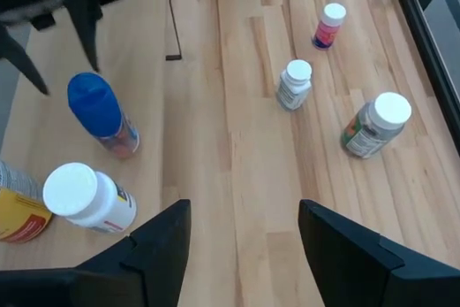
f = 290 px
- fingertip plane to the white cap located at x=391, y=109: 29.1 centimeters
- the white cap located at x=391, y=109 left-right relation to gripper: Right
